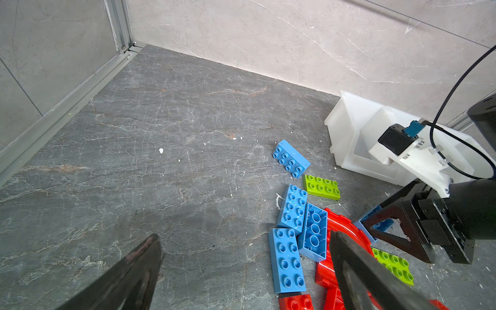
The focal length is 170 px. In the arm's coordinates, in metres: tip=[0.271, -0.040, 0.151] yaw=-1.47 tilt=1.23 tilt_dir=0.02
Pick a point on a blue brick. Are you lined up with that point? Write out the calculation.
Blue brick: pixel (290, 158)
Where the gripper would land, going straight down: (217, 287)
Gap right in the image ~ 0.108 m
Gap up in the image ~ 0.171 m
Image right, in the arm's axes = (cos(yaw), sin(yaw)) = (cos(-1.47), sin(-1.47)) = (0.101, -0.995)
Image up, in the arm's axes = (-sin(yaw), cos(yaw)) = (0.995, 0.101)
Move = gap right * image right + gap up * image up = 0.108 * (0.101, -0.995) + 0.171 * (0.995, 0.101) = (0.181, -0.090) m
Goal = tip + move = (0.271, -0.040) + (0.181, -0.090) = (0.452, -0.130) m
Length of the move = sqrt(0.181**2 + (-0.090)**2) = 0.202 m
Lined up (within 0.02 m)? 0.202 >= 0.02, so no
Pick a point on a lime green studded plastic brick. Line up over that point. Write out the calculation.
Lime green studded plastic brick: pixel (396, 264)
Where the gripper would land, going straight down: (217, 287)
Gap right in the image ~ 0.257 m
Gap up in the image ~ 0.027 m
Image right, in the arm's axes = (cos(yaw), sin(yaw)) = (cos(-1.47), sin(-1.47)) = (0.101, -0.995)
Image up, in the arm's axes = (-sin(yaw), cos(yaw)) = (0.995, 0.101)
Move = gap right * image right + gap up * image up = 0.257 * (0.101, -0.995) + 0.027 * (0.995, 0.101) = (0.053, -0.253) m
Goal = tip + move = (0.271, -0.040) + (0.053, -0.253) = (0.324, -0.293) m
Length of the move = sqrt(0.053**2 + (-0.253)**2) = 0.258 m
Lined up to begin with (within 0.02 m)? 0.258 >= 0.02, so no
